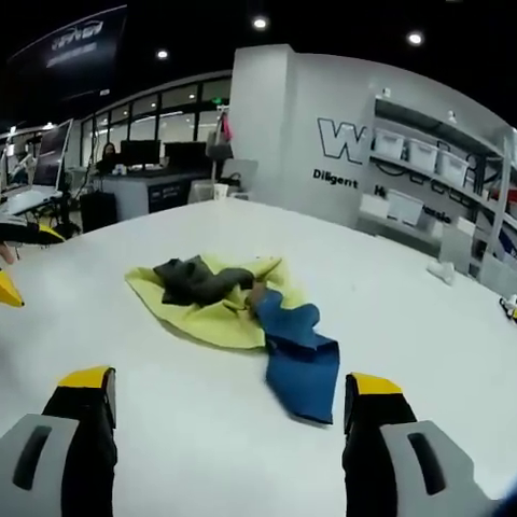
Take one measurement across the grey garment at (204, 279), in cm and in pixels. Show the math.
Actual size ≈ 15.1 cm
Edge pixels: (164, 285), (252, 273)
Size in the image = √((252 − 164)² + (285 − 273)²) = 89 px
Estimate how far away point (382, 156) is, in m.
1.405
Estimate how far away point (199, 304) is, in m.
0.347
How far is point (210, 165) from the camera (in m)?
2.743
